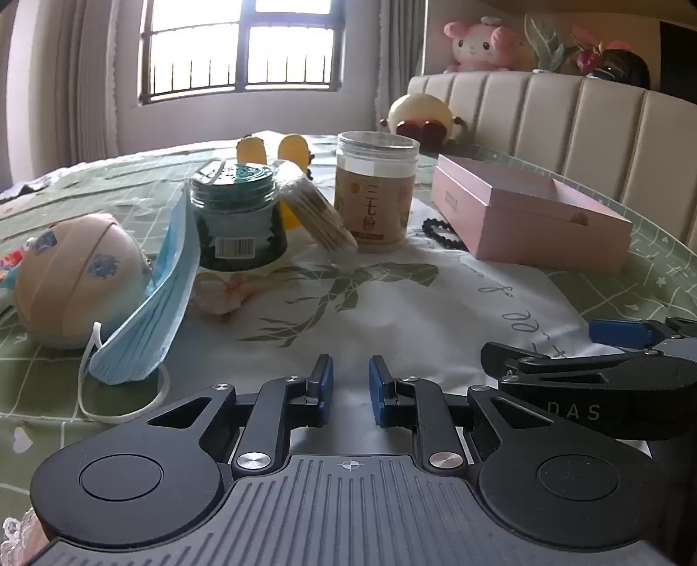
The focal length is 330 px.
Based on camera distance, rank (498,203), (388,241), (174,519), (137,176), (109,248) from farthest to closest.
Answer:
(137,176) > (388,241) > (498,203) > (109,248) > (174,519)

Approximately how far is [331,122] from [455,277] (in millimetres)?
2168

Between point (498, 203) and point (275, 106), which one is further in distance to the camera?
point (275, 106)

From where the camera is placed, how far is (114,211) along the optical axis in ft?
1.157

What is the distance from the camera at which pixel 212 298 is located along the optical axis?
19.8 cm

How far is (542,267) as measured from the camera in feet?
0.923

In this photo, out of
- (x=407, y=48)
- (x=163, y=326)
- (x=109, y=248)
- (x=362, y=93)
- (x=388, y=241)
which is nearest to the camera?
(x=163, y=326)

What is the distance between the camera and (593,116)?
53.4 cm

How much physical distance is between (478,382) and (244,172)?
215mm

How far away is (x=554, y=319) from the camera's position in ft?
0.674

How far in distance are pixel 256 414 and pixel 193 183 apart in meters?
0.202

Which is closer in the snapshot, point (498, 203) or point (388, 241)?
point (498, 203)

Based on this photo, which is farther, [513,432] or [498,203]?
[498,203]

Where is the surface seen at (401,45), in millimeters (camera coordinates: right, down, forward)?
(346, -1646, 1760)

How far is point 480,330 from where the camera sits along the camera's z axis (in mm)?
194

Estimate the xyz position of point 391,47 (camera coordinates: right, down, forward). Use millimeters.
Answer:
(275, -1632, 1777)

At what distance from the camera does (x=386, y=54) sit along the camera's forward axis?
1.809 m

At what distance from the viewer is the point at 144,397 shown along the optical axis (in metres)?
0.129

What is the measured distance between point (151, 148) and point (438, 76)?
5.906ft

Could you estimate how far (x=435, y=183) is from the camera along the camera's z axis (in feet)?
1.420

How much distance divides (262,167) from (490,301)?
0.661 ft

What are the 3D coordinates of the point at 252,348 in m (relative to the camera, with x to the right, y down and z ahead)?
(-0.054, 0.034, 0.172)
